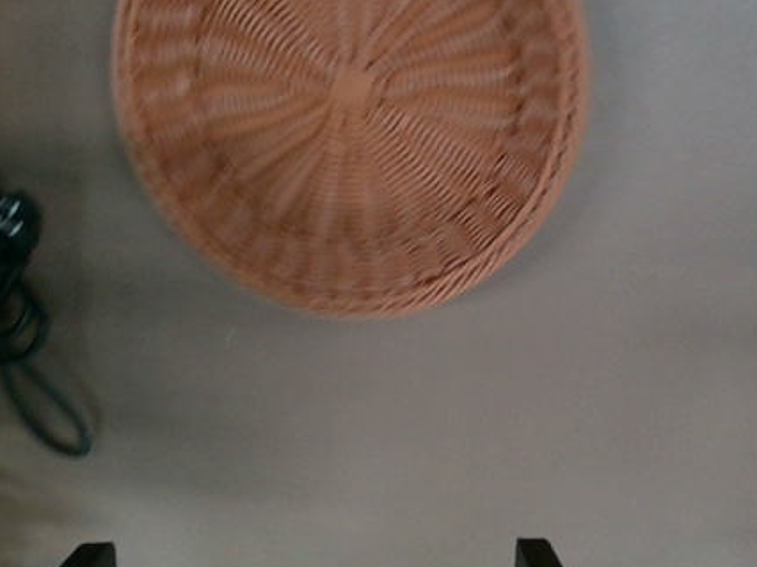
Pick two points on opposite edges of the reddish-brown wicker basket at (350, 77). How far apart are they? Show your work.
True span ≈ 29.1 cm
Opposite edges: (116, 85), (587, 85)
Apparent span = 587 - 116 = 471 px
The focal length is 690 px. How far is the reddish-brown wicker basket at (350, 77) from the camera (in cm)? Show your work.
Depth = focal length × true span / apparent span = 690 × 29.1 / 471 = 42.6 cm
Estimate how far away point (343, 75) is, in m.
0.46
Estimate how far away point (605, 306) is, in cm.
51.5
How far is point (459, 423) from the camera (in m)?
0.56
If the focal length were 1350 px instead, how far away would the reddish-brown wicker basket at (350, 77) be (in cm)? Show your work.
Depth = focal length × true span / apparent span = 1350 × 29.1 / 471 = 83.4 cm
